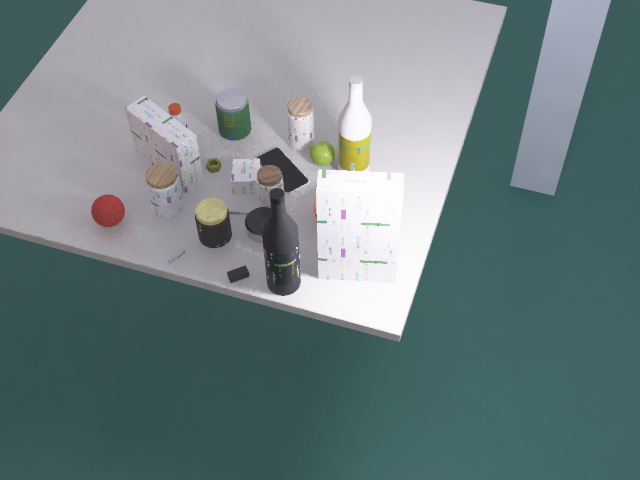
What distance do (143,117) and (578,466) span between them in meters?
1.631

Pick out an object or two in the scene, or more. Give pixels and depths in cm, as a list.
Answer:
- box (244, 176): 215.5 cm
- bottle (354, 130): 205.4 cm

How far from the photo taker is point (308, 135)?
223.1 cm

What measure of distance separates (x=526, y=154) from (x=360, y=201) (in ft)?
5.202

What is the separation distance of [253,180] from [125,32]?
72.7 centimetres

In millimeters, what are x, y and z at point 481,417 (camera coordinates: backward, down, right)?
(-2798, 550, 500)

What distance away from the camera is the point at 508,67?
12.422 feet

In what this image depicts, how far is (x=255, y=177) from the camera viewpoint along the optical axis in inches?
84.73

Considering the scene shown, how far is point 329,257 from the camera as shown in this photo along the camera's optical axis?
1.959m

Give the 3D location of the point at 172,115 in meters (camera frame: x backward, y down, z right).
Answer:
(-2.183, -0.301, -0.356)

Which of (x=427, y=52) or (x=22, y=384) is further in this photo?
(x=22, y=384)

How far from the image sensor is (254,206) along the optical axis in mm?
2159

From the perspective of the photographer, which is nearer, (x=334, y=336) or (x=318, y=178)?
(x=318, y=178)

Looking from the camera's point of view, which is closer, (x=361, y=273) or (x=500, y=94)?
(x=361, y=273)

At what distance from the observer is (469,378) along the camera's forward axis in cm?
288.3

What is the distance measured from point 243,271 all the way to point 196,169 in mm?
308

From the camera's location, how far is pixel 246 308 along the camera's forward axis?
306.0 centimetres

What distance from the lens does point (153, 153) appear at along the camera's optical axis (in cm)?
218.5
